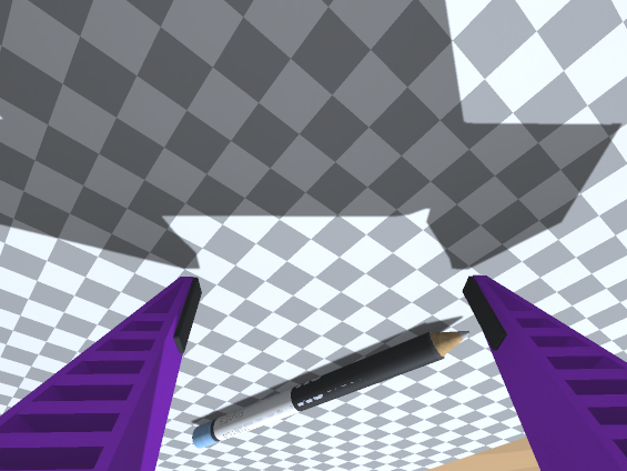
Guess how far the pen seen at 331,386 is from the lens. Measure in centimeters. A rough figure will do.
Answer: Close to 13 cm.
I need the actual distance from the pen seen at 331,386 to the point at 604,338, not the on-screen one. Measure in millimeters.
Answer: It comes to 99 mm.
